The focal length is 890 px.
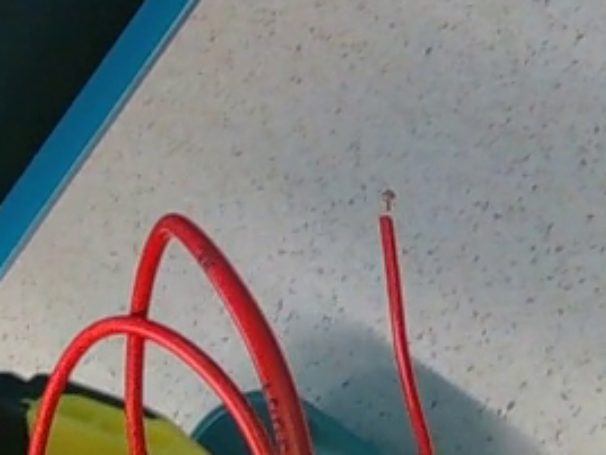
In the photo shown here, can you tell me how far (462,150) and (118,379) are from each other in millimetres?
265

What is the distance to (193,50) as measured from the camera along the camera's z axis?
67.8 cm

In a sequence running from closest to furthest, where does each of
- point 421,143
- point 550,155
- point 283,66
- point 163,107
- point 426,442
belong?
point 426,442 < point 550,155 < point 421,143 < point 283,66 < point 163,107

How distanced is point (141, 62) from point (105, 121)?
0.057m

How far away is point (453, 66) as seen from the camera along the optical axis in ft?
1.793

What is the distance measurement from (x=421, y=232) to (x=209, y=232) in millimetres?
155

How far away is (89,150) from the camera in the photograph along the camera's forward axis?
0.705m

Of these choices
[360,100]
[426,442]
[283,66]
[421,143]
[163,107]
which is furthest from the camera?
[163,107]

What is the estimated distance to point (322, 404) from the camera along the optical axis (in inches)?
19.64

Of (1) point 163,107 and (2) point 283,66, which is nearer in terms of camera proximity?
(2) point 283,66

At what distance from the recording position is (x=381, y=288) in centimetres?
51.0

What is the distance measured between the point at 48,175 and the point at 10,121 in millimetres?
54

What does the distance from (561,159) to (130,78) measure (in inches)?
14.79

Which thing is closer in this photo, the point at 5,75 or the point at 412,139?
the point at 412,139

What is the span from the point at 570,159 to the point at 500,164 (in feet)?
0.131

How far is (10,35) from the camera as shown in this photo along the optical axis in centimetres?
68.4

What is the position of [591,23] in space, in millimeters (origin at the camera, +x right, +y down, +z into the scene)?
(167, -118, 508)

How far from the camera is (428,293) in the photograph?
0.493m

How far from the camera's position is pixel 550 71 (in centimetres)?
51.0

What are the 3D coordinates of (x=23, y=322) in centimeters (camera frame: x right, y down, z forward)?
(-20.5, 6.9, 65.1)

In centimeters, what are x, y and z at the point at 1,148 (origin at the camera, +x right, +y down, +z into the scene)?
(-24.7, -6.5, 72.0)

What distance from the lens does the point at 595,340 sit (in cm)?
43.5

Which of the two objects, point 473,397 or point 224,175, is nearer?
point 473,397
